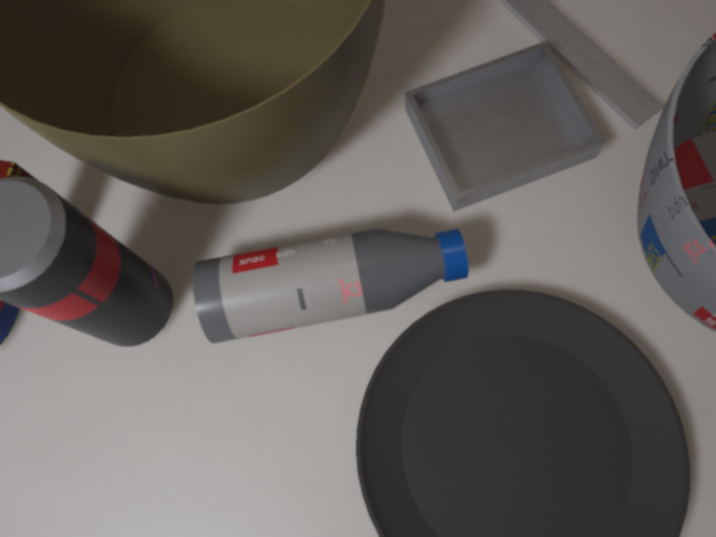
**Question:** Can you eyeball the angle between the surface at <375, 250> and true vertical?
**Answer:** around 81 degrees

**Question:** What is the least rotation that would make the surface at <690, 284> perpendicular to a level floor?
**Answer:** around 13 degrees

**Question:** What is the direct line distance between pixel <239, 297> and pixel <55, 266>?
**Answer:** around 9.7 cm

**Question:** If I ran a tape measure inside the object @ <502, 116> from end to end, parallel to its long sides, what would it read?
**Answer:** around 9.4 cm

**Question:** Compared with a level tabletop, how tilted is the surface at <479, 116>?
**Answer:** around 0 degrees

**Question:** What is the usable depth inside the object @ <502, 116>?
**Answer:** around 1.5 cm

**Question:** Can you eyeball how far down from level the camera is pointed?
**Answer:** around 72 degrees

